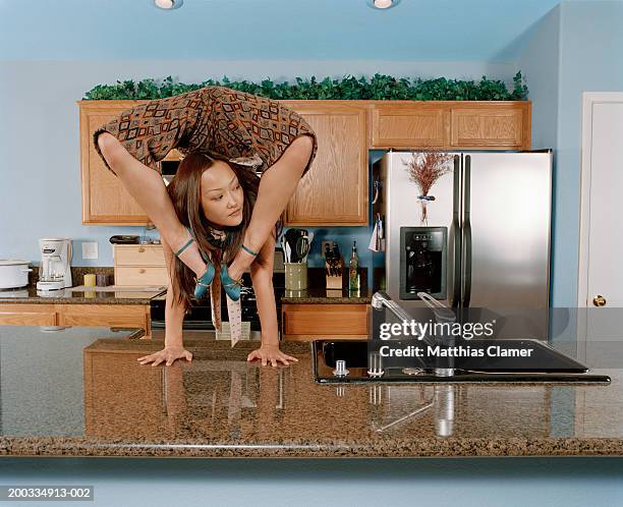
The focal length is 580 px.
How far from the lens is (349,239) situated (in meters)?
4.29

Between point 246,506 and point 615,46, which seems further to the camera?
point 615,46

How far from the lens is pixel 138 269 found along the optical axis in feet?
13.5

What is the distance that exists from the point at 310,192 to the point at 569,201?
5.33ft

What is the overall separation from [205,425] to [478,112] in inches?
128

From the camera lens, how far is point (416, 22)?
3412 mm

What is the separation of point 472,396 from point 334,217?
103 inches

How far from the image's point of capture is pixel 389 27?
11.5ft

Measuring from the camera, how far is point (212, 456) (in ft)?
3.69

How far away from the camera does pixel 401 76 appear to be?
427cm

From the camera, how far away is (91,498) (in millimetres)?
1272

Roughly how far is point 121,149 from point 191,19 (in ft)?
7.53

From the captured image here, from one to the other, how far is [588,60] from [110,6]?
2.76 meters

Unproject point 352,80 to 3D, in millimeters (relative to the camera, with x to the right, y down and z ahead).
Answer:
(283, -1183, 3947)

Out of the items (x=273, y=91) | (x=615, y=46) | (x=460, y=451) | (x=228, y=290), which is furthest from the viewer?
(x=273, y=91)

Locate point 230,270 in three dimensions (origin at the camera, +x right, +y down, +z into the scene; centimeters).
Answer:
(-22, 5, 158)

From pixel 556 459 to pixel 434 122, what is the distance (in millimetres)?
2922

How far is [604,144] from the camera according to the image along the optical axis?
3.43 m

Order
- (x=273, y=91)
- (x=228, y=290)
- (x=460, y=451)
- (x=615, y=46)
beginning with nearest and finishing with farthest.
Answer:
(x=460, y=451), (x=228, y=290), (x=615, y=46), (x=273, y=91)

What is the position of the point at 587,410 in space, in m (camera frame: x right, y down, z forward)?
(0.63, 0.36, 1.30)

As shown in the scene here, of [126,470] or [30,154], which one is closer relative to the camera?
[126,470]

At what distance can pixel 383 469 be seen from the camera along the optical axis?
1.27m

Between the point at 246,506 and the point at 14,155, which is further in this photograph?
the point at 14,155
